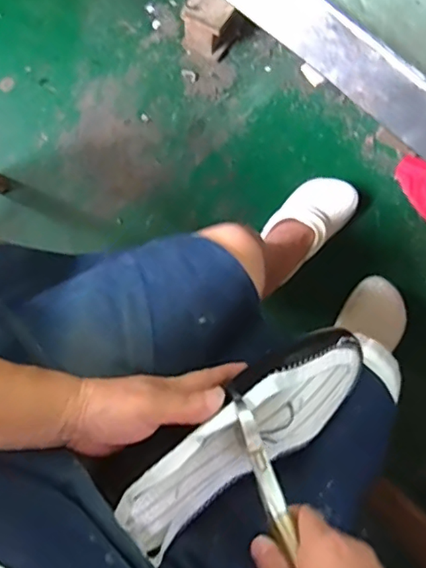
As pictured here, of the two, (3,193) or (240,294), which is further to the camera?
(3,193)

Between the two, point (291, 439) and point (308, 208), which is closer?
point (291, 439)

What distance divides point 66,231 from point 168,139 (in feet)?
0.961

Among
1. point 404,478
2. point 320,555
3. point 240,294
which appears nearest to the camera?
point 320,555

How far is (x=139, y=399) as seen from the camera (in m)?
0.432

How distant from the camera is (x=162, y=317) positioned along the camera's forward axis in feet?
1.700

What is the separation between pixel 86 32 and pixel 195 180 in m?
0.453

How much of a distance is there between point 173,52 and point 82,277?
31.84 inches

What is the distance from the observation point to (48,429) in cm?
42.8

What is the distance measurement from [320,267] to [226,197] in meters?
0.254

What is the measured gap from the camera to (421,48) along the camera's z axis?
1.299 ft

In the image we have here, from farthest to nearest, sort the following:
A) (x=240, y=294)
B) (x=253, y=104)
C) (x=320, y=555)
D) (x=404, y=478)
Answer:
(x=253, y=104), (x=404, y=478), (x=240, y=294), (x=320, y=555)

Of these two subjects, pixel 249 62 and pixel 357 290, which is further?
pixel 249 62

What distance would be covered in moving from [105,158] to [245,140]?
304 millimetres

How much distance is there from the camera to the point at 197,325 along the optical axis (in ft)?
1.753

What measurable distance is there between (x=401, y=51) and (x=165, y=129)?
2.607ft

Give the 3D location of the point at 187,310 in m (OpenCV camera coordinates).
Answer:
(-0.026, 0.023, 0.529)

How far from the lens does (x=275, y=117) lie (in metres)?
1.149

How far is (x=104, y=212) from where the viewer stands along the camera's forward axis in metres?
1.098

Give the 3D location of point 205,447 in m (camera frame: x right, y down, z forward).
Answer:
(-0.007, 0.127, 0.452)

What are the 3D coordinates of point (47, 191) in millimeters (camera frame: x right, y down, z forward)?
(-354, -200, 1107)

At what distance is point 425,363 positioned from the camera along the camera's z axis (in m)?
1.100

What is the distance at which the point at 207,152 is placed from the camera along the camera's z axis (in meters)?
1.123
